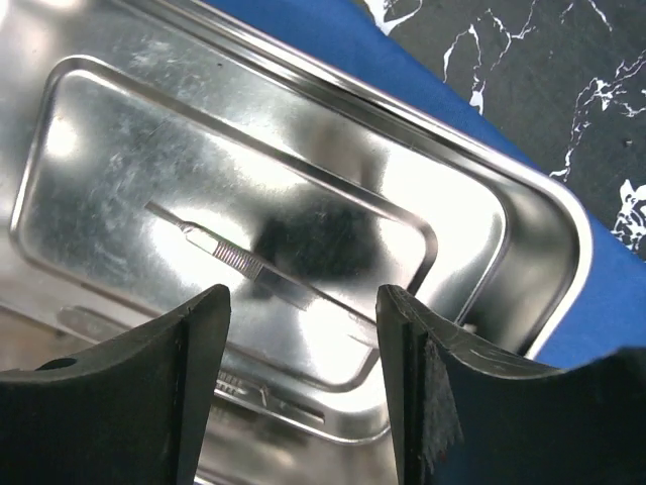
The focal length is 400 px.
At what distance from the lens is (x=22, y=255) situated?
0.176 metres

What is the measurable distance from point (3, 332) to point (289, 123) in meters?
0.158

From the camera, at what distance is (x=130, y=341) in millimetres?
88

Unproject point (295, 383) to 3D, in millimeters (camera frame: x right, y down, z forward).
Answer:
(-14, 66, 192)

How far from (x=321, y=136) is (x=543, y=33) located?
9.5 centimetres

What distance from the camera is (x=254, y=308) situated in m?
0.181

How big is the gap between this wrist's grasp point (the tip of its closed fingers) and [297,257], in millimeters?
28

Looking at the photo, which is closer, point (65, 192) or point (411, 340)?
point (411, 340)

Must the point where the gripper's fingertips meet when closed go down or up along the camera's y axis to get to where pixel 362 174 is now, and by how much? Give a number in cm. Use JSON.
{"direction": "up", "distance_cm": 4.6}

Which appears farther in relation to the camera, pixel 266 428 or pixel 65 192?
pixel 266 428

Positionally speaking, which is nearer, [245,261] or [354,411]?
[245,261]

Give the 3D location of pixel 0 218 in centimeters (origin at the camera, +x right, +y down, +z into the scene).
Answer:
(-14.1, -1.2, 17.1)

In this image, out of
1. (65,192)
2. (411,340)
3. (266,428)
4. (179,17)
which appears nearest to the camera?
(411,340)

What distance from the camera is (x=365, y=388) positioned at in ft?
0.631

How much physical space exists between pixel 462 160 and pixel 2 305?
8.38 inches

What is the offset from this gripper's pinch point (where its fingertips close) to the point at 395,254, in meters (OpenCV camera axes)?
(0.039, -0.013, 0.024)

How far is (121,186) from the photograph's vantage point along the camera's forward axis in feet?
0.547

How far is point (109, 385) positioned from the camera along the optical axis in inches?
2.44

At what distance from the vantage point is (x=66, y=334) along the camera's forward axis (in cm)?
18.5

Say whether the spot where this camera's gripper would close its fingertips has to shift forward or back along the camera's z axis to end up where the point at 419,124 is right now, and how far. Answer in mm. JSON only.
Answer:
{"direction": "back", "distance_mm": 31}

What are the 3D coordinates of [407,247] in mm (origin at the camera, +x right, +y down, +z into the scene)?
(36, 0, 173)

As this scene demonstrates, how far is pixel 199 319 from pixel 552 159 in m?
0.153

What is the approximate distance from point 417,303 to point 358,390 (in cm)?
9.2

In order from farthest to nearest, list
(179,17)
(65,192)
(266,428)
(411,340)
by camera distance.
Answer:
(266,428) → (65,192) → (179,17) → (411,340)

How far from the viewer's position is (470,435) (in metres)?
0.063

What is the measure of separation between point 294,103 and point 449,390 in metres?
0.124

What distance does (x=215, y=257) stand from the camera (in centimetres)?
17.5
